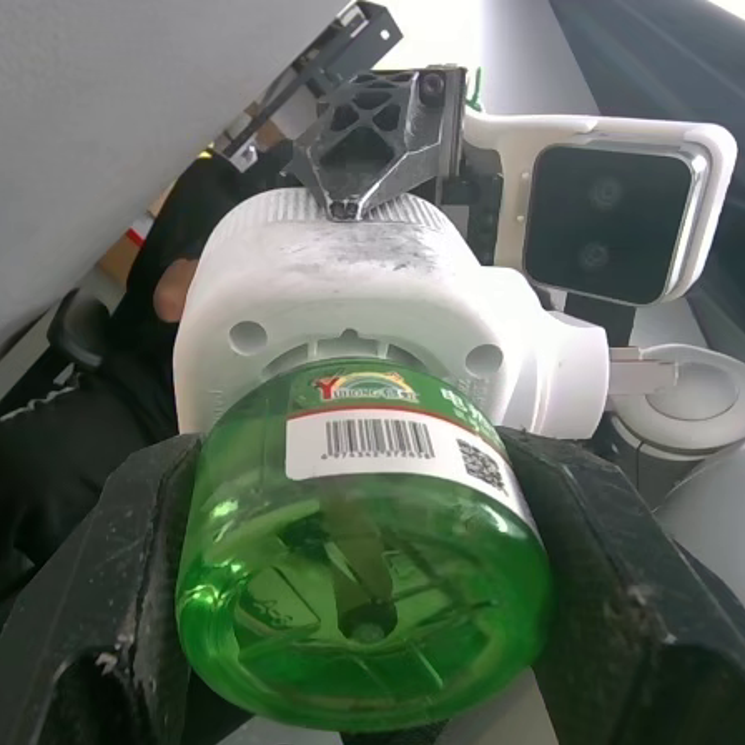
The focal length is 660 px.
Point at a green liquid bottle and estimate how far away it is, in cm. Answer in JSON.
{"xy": [365, 582], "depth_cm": 7.2}
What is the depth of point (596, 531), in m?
0.07
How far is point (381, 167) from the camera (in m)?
0.11
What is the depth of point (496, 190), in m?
0.18
